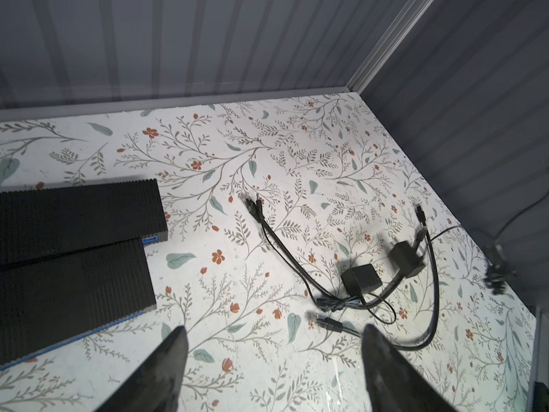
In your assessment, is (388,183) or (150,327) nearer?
(150,327)

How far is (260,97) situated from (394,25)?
417mm

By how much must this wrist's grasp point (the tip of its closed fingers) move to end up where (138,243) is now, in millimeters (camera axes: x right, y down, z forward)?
(-140, -15, 144)

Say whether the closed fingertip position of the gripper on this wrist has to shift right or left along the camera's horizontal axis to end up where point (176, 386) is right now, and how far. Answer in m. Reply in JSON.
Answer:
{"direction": "left", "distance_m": 0.035}

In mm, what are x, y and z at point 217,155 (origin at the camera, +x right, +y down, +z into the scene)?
(-90, -74, 367)

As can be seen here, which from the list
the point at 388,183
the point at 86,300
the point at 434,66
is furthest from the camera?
the point at 434,66

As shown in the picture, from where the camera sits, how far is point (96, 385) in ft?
0.653

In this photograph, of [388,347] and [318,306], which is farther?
[318,306]

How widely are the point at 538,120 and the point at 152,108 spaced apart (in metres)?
0.751

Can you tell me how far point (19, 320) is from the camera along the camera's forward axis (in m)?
0.179

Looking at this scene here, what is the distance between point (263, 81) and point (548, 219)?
697 mm

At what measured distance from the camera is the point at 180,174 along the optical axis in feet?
1.060

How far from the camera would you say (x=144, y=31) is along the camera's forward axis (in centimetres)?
30.4

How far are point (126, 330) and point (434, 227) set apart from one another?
0.612 meters

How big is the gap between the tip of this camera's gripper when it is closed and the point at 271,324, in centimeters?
20.8

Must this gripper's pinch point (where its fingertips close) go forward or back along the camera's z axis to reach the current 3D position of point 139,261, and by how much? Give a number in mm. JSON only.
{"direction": "forward", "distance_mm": 136}

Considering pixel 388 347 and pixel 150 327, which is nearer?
pixel 388 347

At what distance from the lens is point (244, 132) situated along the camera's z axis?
0.416 meters

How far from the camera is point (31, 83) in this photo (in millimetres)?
283

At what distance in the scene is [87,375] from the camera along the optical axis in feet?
0.655

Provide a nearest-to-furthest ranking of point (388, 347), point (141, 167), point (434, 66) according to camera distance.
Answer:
1. point (388, 347)
2. point (141, 167)
3. point (434, 66)

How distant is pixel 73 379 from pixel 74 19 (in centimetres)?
34.1

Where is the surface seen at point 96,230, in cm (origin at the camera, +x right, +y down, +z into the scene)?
(-17.5, 2.2, 22.8)

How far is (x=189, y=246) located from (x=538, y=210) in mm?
742

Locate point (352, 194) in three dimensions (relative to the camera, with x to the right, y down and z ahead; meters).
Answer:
(0.157, -0.021, 0.467)

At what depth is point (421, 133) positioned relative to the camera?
0.647 meters

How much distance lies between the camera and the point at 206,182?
33.6 cm
